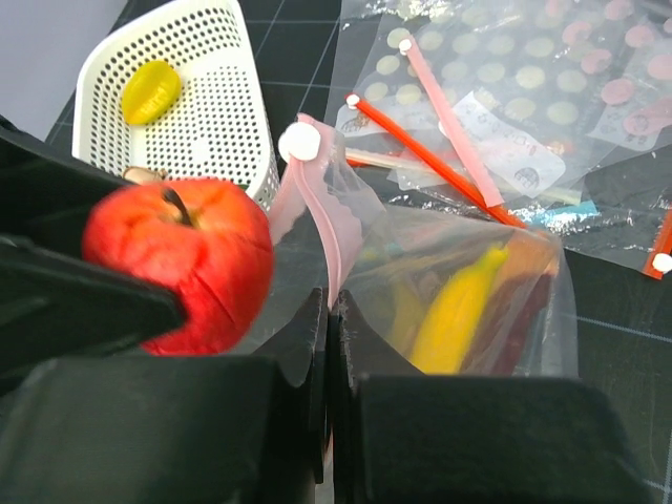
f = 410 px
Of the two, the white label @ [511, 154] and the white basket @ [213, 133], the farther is the white basket.
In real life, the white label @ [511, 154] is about 13 cm long.
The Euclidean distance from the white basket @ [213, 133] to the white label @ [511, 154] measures 37 cm.
